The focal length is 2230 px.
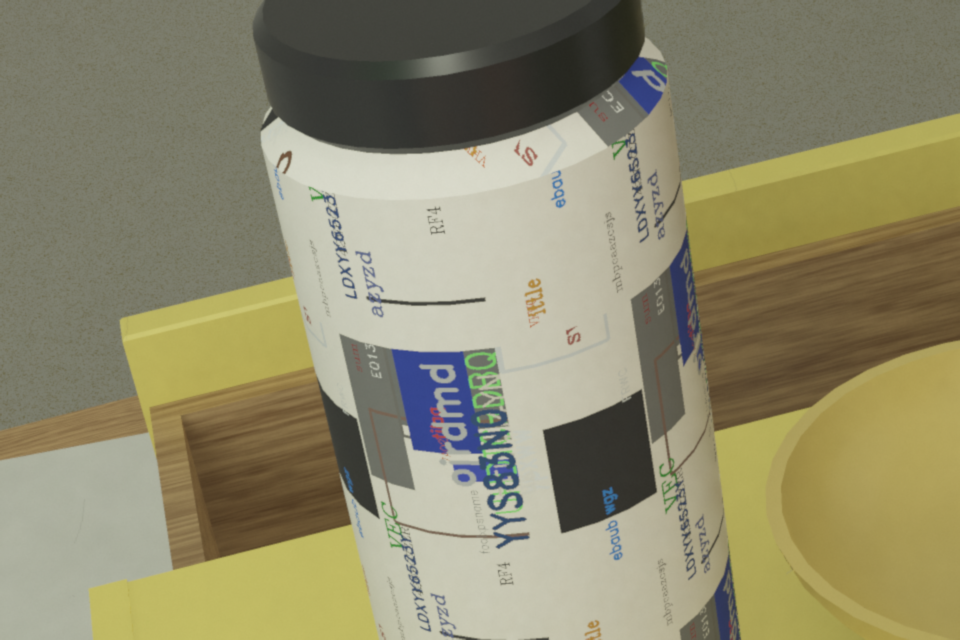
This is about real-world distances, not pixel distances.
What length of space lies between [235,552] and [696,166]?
7.410 feet

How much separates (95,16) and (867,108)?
134.4cm

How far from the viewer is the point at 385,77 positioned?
12.43 inches

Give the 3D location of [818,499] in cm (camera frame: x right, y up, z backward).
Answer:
(6.7, -3.6, -44.3)

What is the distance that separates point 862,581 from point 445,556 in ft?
0.35

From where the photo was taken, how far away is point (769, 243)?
2.030 feet

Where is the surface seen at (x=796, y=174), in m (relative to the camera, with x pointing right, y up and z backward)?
(0.087, 0.040, -0.610)

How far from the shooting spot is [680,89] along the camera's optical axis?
3035mm

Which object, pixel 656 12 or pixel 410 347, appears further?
pixel 656 12

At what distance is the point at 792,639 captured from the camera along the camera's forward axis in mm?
431

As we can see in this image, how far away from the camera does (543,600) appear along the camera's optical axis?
359mm

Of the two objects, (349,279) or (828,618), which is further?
(828,618)

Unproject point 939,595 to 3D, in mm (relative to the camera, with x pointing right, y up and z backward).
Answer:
(88, -53, -428)

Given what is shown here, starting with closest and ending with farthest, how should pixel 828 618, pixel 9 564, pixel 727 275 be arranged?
pixel 828 618
pixel 727 275
pixel 9 564

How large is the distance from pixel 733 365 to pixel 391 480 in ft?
0.93

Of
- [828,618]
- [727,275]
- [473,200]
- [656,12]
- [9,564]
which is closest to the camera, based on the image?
[473,200]

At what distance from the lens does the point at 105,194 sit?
304.6 cm

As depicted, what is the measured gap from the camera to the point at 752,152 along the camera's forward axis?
9.342 ft

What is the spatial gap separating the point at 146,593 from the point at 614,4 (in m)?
0.21

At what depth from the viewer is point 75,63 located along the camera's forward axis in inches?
135.88

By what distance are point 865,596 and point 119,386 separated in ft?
7.34

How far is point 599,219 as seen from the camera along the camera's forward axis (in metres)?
0.33
